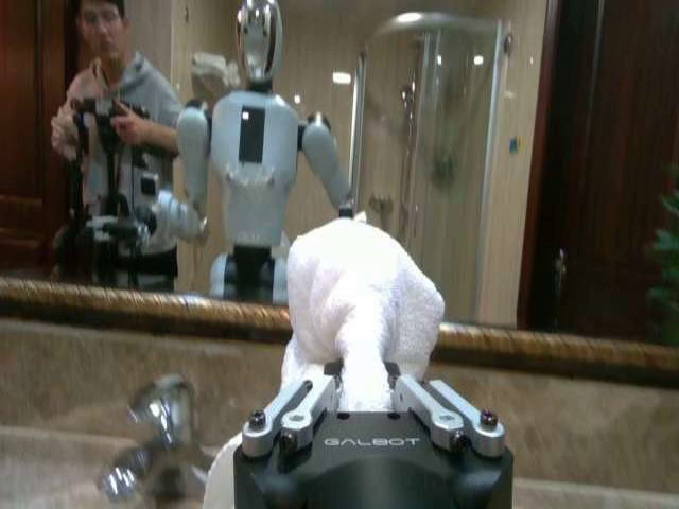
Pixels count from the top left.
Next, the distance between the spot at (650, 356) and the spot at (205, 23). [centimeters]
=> 233.2
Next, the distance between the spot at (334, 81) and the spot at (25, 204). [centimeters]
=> 187.6
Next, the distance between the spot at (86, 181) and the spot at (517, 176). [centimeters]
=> 186.9
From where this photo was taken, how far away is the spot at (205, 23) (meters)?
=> 2.046
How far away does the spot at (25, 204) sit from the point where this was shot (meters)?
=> 1.583
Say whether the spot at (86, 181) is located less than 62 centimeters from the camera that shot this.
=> No
